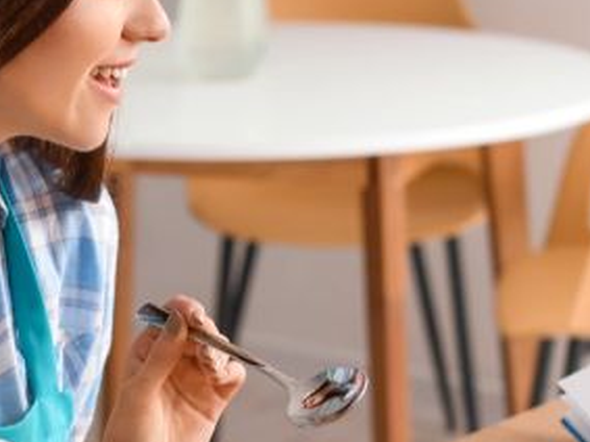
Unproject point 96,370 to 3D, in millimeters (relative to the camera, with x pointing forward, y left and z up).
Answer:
(1842, 158, -119)

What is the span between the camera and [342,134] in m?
3.05

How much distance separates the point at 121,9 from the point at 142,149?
1356 mm

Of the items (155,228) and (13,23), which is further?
(155,228)

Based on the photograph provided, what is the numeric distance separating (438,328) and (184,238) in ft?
2.82

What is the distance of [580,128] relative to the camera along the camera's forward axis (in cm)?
370

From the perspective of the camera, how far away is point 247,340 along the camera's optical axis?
4936 millimetres

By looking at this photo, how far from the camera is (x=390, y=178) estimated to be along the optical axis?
10.4 feet

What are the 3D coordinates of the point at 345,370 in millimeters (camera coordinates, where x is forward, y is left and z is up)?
(1602, -34, -103)

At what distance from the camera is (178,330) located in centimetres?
158

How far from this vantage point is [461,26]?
4.23m

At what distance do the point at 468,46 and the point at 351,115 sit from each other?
667 millimetres

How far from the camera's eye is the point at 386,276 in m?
3.26

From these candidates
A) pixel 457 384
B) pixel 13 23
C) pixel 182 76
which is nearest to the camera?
pixel 13 23

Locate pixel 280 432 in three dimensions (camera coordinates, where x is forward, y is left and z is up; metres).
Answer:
(4.45, 0.03, -0.41)

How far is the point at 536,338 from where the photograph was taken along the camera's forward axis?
11.1ft

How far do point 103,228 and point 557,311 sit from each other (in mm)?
1603

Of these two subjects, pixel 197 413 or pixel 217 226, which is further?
pixel 217 226

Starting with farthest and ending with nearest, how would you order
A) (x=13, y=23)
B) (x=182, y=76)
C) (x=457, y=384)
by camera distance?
1. (x=457, y=384)
2. (x=182, y=76)
3. (x=13, y=23)

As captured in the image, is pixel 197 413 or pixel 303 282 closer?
pixel 197 413

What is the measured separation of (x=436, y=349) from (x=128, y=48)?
2.60 metres

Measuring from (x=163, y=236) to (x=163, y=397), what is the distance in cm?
338

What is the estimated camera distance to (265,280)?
4880mm
